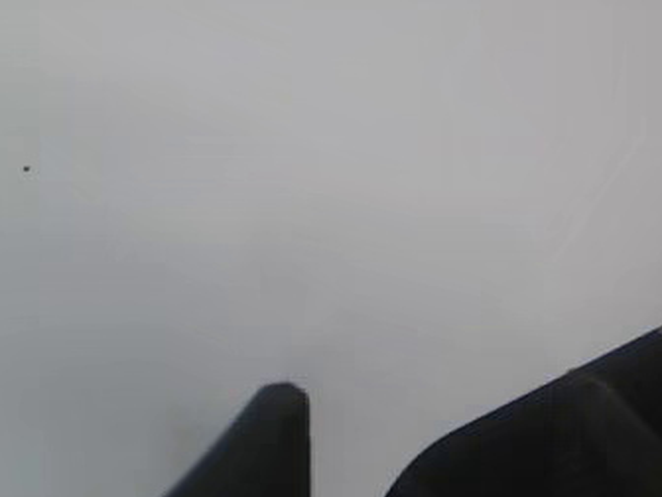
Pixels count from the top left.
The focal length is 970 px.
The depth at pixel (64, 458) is 297 mm.
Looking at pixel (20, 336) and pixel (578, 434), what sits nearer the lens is pixel (578, 434).
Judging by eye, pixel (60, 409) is 295 mm from the camera.
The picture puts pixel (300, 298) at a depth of 306 mm.
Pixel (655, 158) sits 330 mm from the camera.
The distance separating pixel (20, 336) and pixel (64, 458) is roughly 38 mm.
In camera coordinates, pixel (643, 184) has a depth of 330 mm.
